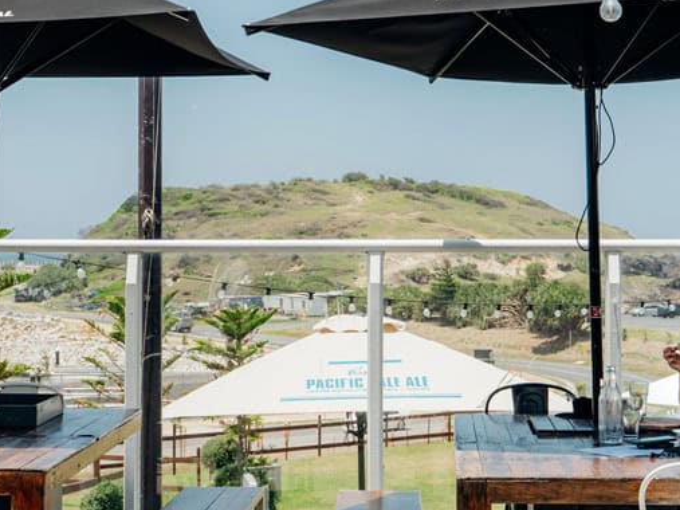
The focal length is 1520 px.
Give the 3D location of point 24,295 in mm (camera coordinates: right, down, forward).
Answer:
(-1984, 256, 9431)

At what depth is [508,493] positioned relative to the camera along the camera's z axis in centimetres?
416

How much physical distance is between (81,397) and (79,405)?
0.11 meters

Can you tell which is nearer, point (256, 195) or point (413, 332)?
point (413, 332)

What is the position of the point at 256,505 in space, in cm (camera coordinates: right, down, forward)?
(-31, 95, 572)

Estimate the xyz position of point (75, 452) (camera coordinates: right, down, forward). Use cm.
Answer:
(-81, 61, 460)

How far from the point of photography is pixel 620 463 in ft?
14.4

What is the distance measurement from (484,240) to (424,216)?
66287 millimetres

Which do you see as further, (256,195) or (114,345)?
(256,195)

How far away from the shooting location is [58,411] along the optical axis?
550 cm

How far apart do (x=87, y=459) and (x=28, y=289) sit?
183 inches

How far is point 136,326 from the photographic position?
6507 millimetres

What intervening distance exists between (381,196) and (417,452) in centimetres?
7016

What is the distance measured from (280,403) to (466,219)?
69.5 meters

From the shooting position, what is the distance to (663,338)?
580cm

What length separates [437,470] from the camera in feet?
26.2

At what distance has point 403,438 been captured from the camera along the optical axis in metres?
6.46

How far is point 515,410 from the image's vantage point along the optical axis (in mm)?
5789

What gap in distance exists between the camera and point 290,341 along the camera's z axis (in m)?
6.75

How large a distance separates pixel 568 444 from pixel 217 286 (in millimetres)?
4183
